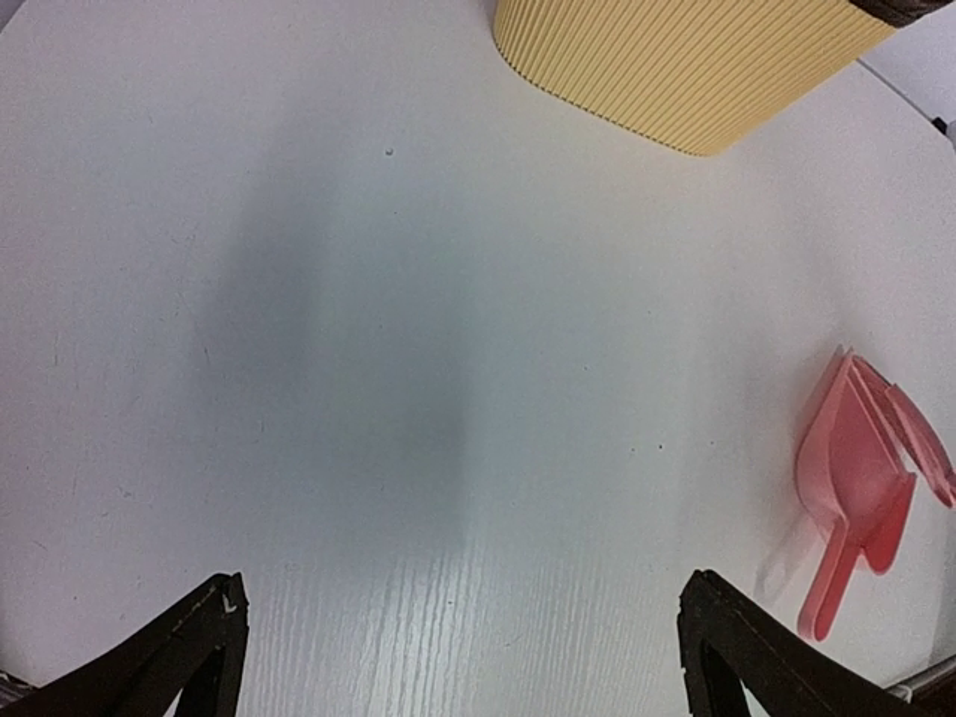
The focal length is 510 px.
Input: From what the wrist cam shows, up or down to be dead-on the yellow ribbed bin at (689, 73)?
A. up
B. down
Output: A.
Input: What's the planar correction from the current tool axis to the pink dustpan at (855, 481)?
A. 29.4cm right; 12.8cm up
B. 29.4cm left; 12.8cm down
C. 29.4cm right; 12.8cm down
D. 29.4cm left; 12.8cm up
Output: C.
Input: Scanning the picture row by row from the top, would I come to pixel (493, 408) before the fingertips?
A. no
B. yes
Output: B.
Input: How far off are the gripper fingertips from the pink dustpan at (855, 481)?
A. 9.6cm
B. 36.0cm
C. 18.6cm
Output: B.
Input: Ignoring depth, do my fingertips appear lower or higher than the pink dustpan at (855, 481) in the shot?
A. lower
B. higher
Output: A.
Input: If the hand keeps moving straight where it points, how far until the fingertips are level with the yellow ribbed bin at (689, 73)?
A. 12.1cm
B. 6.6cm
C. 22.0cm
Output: C.
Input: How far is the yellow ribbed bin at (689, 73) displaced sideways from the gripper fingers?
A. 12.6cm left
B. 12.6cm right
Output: B.
